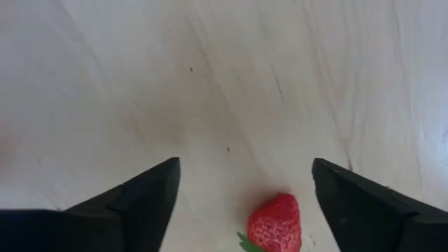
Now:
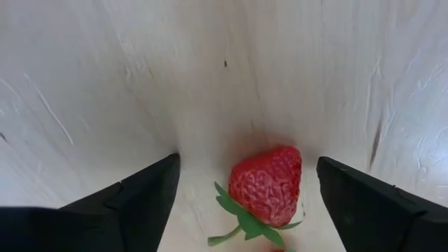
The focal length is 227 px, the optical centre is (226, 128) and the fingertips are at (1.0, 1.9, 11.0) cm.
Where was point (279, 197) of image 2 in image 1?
[285, 235]
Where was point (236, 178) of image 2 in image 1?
[251, 226]
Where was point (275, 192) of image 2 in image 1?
[281, 232]
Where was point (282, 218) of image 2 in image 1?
[290, 250]
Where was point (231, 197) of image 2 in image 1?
[250, 241]
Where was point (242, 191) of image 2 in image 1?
[256, 235]
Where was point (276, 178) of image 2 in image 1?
[280, 220]
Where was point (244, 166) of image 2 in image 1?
[255, 216]
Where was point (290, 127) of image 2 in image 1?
[283, 175]
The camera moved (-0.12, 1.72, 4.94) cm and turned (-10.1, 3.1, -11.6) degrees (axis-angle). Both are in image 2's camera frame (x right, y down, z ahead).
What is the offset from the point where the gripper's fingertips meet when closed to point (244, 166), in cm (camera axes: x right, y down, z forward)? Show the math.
Same point in image 1: (255, 216)
Lens distortion: too large to triangulate
Depth ≈ 10.2 cm
Right of the camera = (x − centre x) × depth ÷ focal length = (244 − 226) × 10.2 ÷ 227 = 0.8 cm
Down from the camera = (y − centre y) × depth ÷ focal length = (166 − 128) × 10.2 ÷ 227 = 1.7 cm
From the fingertips = (right, down, depth) − fingertips = (0.8, 1.7, 10.2) − (1.0, 1.9, 11.0) = (-0.2, -0.2, -0.8) cm
If I closed now, would that point be between the fingertips? yes
